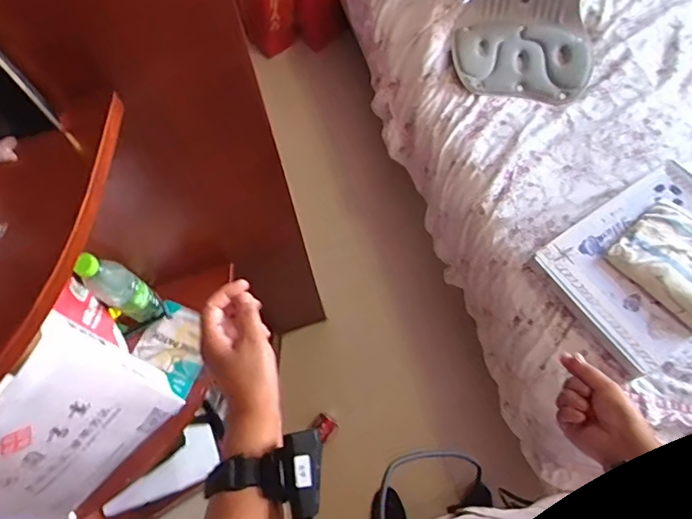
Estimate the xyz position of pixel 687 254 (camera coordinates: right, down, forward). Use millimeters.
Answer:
(689, -10, 980)

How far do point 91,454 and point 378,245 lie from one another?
1.39 m

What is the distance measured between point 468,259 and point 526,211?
0.19 m

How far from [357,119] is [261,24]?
500mm

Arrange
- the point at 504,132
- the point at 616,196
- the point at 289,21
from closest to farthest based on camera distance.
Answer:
the point at 616,196 < the point at 504,132 < the point at 289,21

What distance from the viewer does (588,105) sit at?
1.24 metres

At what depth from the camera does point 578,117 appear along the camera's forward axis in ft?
3.97

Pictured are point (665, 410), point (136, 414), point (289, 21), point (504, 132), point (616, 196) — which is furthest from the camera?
point (289, 21)

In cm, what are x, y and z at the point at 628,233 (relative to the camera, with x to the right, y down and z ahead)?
(59.4, -5.4, 102.1)

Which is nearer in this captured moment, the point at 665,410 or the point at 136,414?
the point at 136,414

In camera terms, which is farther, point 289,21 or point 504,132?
point 289,21

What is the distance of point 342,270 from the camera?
1.99 meters

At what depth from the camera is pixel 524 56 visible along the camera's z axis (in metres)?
1.29

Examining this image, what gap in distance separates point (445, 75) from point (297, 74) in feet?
2.86

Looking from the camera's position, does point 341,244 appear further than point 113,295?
Yes

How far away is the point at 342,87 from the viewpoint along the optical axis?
1.95m

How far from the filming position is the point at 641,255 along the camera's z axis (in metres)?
0.98

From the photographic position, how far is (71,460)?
2.278 feet

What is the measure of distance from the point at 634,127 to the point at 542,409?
72.7 cm

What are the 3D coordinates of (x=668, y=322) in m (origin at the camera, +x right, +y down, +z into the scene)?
(0.630, 0.124, 0.949)

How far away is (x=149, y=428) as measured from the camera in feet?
2.56

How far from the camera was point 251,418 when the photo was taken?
1.437 ft

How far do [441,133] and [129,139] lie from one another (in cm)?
75.4
